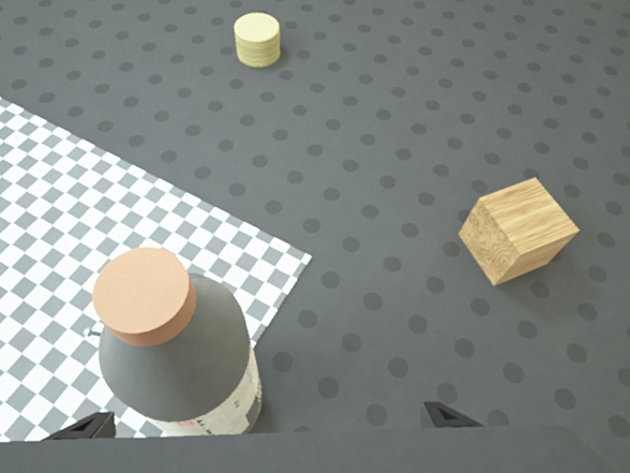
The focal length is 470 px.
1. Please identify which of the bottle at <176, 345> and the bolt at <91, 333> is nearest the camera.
bottle
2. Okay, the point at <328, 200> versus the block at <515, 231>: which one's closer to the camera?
block at <515, 231>
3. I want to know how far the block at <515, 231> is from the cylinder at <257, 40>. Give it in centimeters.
27.0
